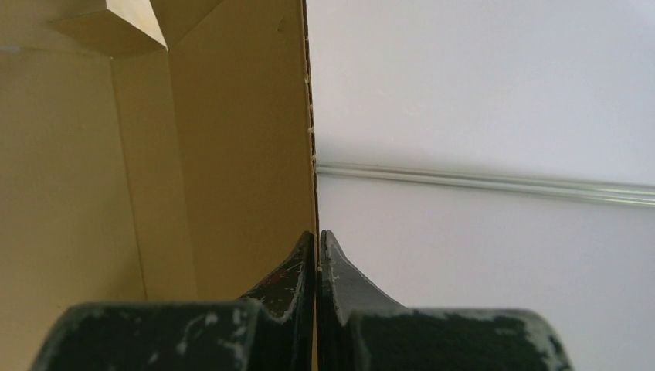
- Along the viewing direction, how far away is the spot at pixel (623, 55) (inches)?
- 19 inches
- Which one is closer up, the spot at pixel (585, 175) or the spot at pixel (52, 24)?
- the spot at pixel (52, 24)
- At what distance from the camera does the spot at pixel (42, 137) appear (inches)?
- 10 inches
- Find the real distance, not the image one, between the spot at pixel (453, 119) and the spot at pixel (550, 205). Measure in inches.
- 11 inches
